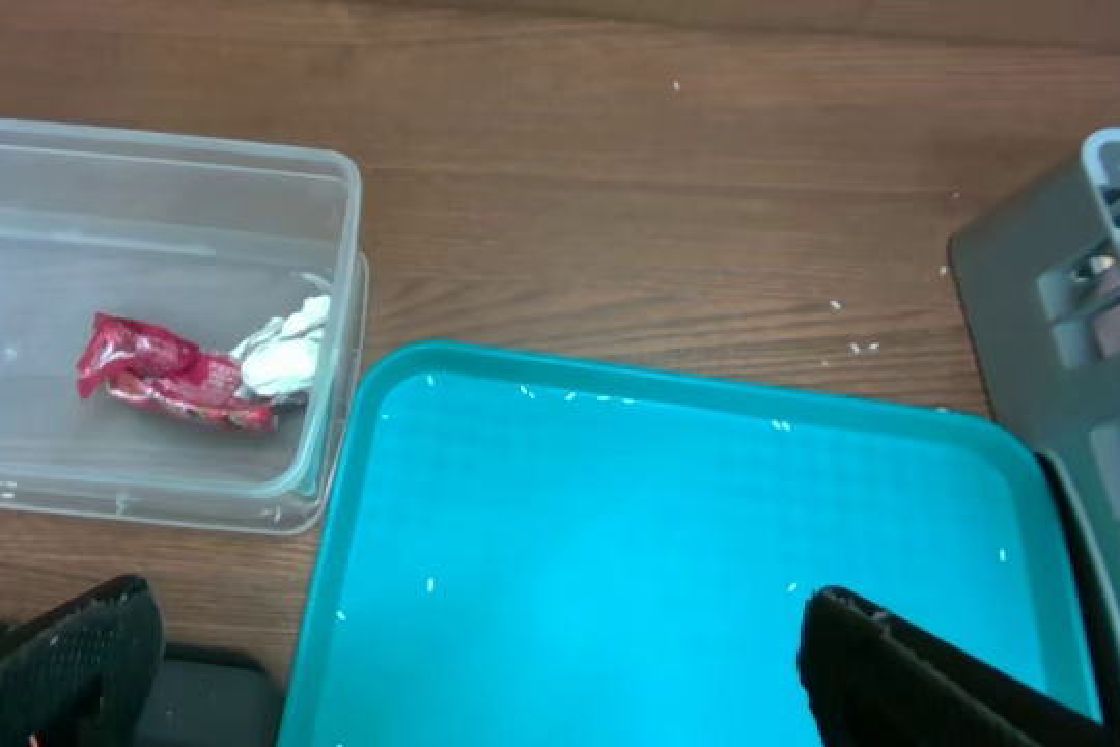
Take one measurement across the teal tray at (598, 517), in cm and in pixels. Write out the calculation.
Real size ≈ 41.9 cm
Edges: (322, 544), (1062, 544)
Apparent size = 1062 − 322 = 740 px
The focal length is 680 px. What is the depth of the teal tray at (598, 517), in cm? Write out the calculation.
Depth = focal length × real size ÷ apparent size = 680 × 41.9 ÷ 740 = 38.5 cm
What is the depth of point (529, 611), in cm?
36.8
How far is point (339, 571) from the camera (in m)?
0.367
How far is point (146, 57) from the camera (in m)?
0.515
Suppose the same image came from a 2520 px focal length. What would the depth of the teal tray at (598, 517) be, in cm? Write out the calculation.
Depth = focal length × real size ÷ apparent size = 2520 × 41.9 ÷ 740 = 142.7 cm
